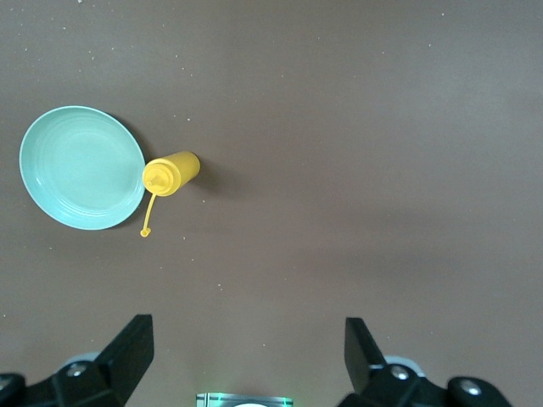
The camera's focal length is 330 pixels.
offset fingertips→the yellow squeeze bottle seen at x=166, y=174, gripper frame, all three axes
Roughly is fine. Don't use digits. Twelve centimetres to the left, seven centimetres up, twenty-four centimetres forward.
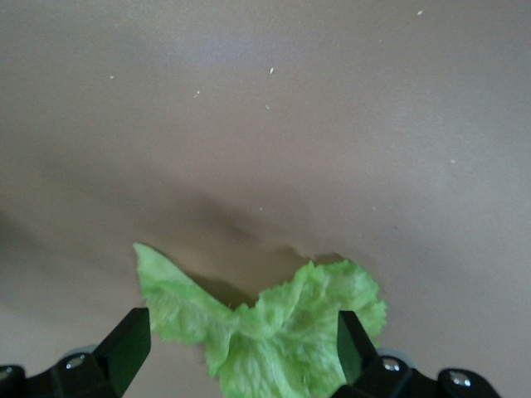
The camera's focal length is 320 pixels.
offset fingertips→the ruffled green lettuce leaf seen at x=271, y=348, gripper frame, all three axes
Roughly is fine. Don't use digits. One centimetre to the right, four centimetres down, three centimetres forward.
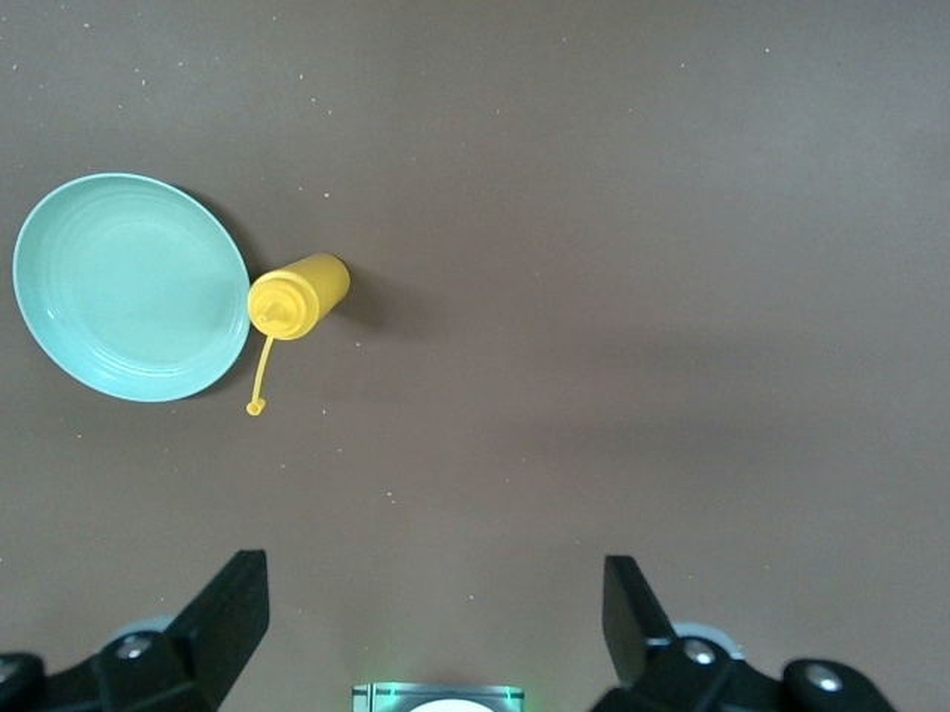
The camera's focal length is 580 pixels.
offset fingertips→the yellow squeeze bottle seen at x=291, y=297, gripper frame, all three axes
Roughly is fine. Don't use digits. Eleven centimetres to the left, seven centimetres up, twenty-two centimetres forward.
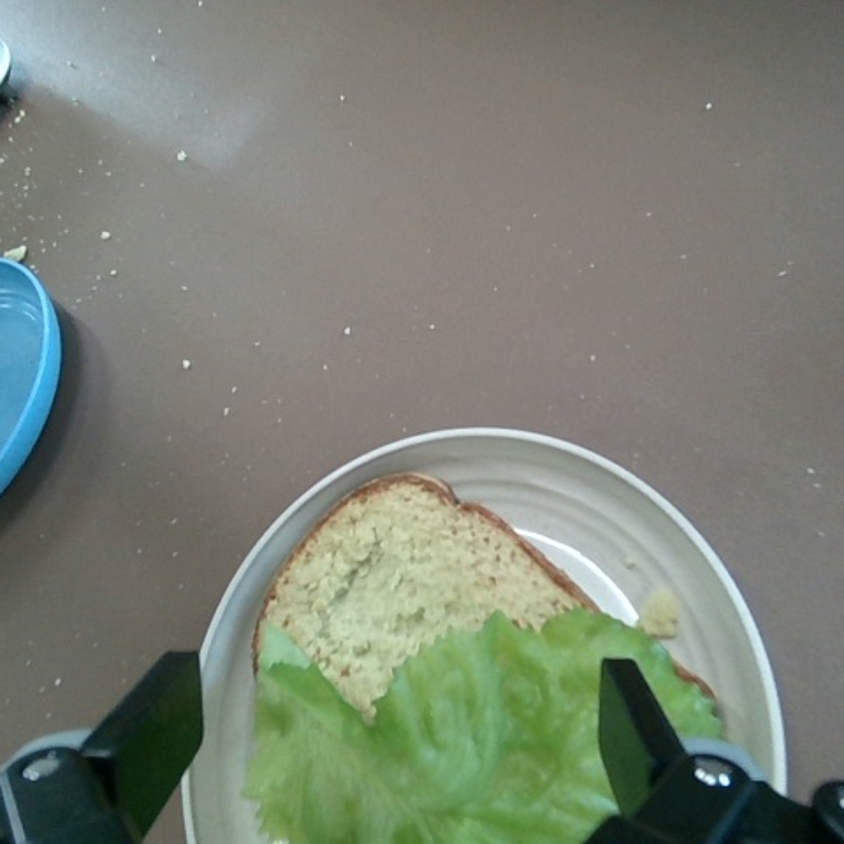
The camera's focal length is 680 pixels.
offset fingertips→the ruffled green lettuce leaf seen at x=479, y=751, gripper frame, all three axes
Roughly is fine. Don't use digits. Two centimetres to the right, four centimetres down, three centimetres forward.
